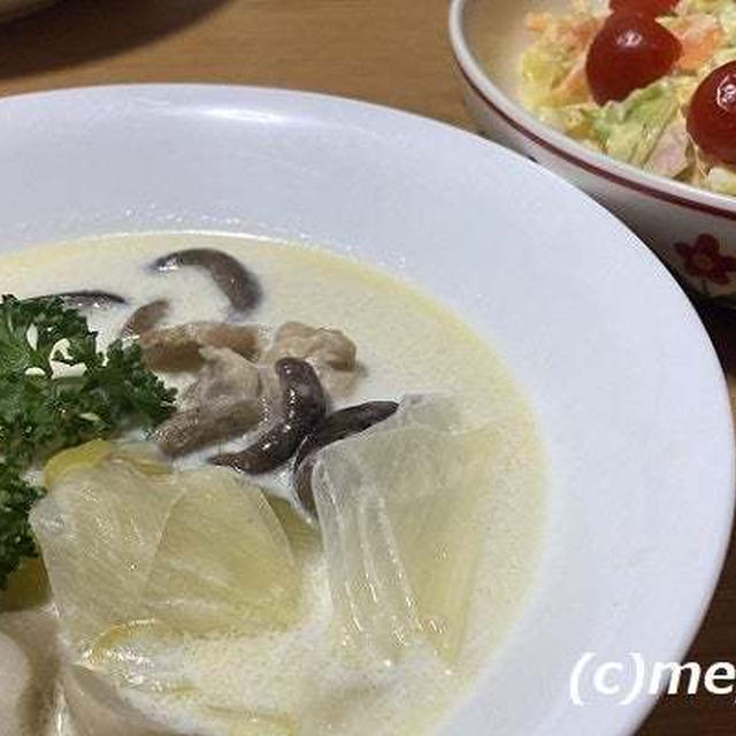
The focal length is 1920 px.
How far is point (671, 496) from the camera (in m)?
0.382
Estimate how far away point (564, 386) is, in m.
0.435
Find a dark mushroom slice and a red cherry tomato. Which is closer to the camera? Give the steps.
Dark mushroom slice: at (291, 423), depth ≈ 42.7 cm
Red cherry tomato: at (629, 55), depth ≈ 50.8 cm
Compare the depths: 42.7 < 50.8
Closer: dark mushroom slice
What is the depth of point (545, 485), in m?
0.415
